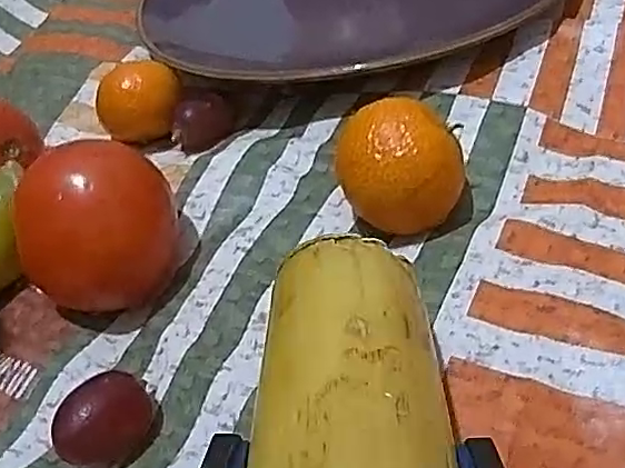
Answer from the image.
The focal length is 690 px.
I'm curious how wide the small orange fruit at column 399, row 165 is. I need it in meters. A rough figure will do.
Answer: That'd be about 0.03 m.
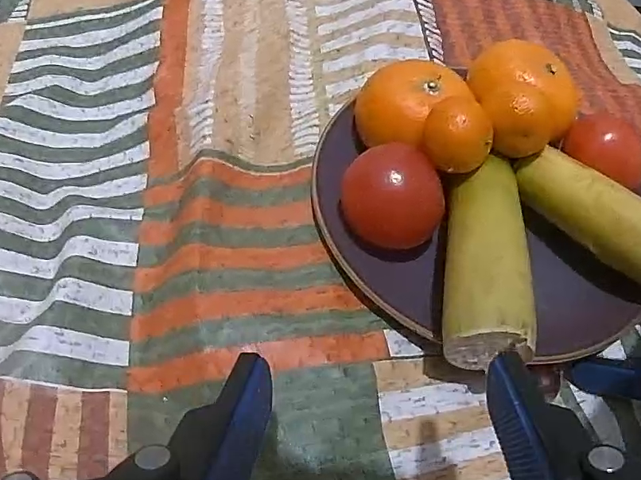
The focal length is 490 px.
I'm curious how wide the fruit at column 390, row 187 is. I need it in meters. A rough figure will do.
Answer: That'd be about 0.04 m.
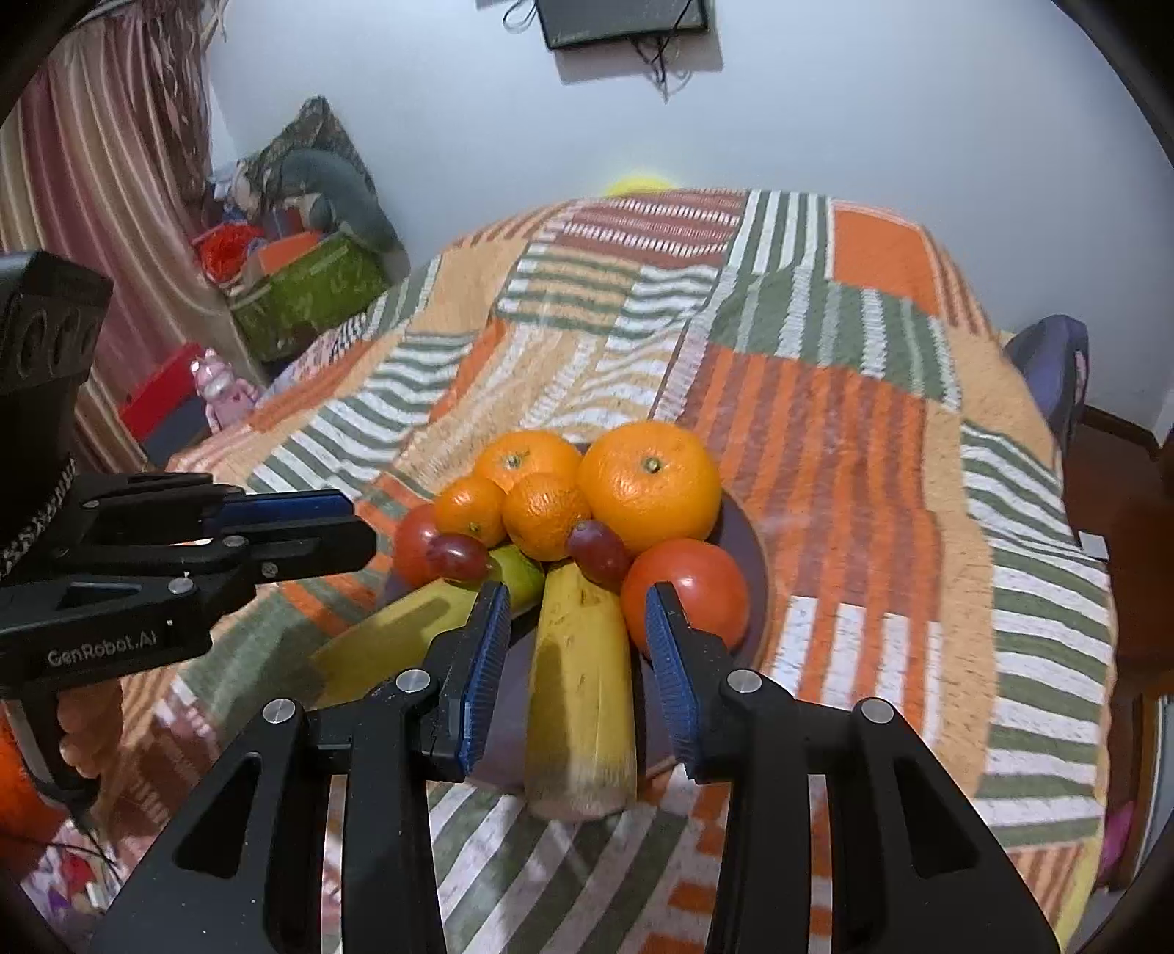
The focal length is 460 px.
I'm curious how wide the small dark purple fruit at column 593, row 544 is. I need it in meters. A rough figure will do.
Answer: That'd be about 0.02 m.
